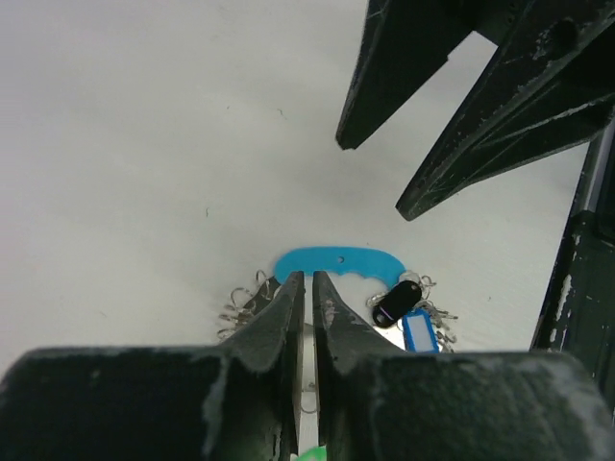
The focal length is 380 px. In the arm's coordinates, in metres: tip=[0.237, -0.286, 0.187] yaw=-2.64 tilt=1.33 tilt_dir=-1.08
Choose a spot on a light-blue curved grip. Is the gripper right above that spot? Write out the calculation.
Light-blue curved grip: at (379, 264)
Where the gripper would land: (304, 346)
Error right in the image ≈ 0.067 m
Error up in the image ≈ 0.070 m
Image right, in the arm's axes = (cos(yaw), sin(yaw)) = (cos(-2.64), sin(-2.64)) = (-0.877, -0.481)
Image up, in the arm's axes = (-sin(yaw), cos(yaw)) = (0.481, -0.877)
Move = error right × image right + error up × image up = 0.067 × (-0.877, -0.481) + 0.070 × (0.481, -0.877) = (-0.025, -0.094) m
Goal = tip + move = (0.237, -0.286) + (-0.025, -0.094) = (0.212, -0.380) m
Length of the move = √((-0.025)² + (-0.094)²) = 0.097 m
Lined up (within 0.02 m)? 0.097 ≥ 0.02, so no
